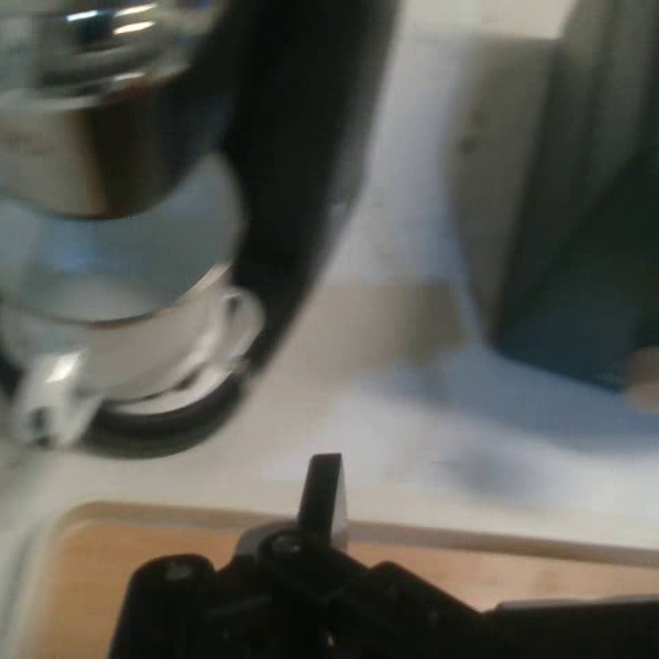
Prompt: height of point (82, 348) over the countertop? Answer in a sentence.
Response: It's 8.5 cm up.

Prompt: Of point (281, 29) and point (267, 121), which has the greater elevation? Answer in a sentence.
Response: It's point (281, 29).

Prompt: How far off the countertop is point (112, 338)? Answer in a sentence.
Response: It's 8.9 cm up.

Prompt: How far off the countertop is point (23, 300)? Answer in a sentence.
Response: It's 9.9 cm up.

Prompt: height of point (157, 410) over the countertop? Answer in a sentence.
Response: Its height is 2.3 cm.

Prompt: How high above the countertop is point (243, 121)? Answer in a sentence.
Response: Its height is 10.7 cm.

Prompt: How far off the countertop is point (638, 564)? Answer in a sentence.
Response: It's 0.0 cm up.

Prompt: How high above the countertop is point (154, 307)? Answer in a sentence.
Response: Its height is 9.9 cm.

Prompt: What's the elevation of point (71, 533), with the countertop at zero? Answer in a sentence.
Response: It's 0.0 cm up.

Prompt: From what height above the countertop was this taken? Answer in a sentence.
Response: The camera is at 33.9 cm.

